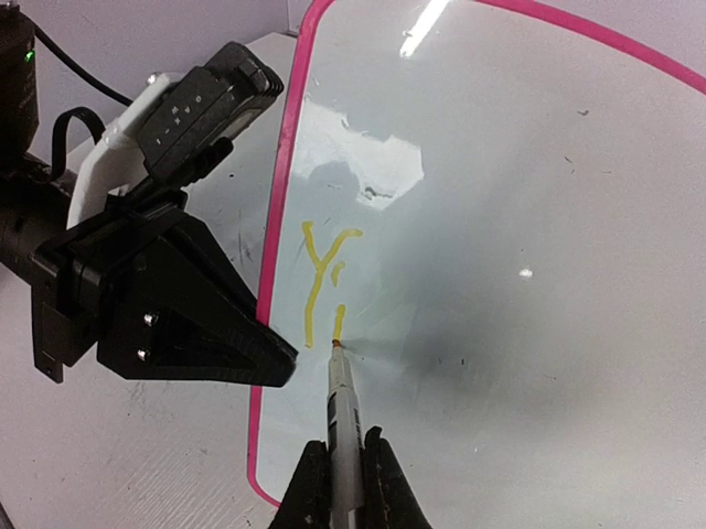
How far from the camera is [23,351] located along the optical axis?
0.280 m

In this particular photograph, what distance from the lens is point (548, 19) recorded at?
0.095m

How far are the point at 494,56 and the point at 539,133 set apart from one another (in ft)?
0.098

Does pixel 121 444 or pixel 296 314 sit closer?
pixel 296 314

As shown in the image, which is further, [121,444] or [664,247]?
[121,444]

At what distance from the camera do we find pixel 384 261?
14.3 cm

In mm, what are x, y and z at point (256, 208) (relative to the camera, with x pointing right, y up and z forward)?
(-89, 56, 372)

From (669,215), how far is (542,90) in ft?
0.227

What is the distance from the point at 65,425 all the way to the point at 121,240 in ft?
0.796

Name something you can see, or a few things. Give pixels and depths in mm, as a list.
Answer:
- white marker (343, 423): 102 mm

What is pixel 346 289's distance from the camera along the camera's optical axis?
5.93 inches

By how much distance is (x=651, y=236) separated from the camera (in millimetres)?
112

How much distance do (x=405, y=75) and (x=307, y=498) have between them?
0.123 m

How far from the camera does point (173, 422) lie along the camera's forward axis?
26.0cm

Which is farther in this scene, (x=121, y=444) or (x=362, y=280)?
(x=121, y=444)

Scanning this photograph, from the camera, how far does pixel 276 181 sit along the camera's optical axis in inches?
5.52

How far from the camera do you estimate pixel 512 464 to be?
165mm

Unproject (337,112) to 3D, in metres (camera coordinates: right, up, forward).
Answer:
(-0.003, 0.053, 0.125)
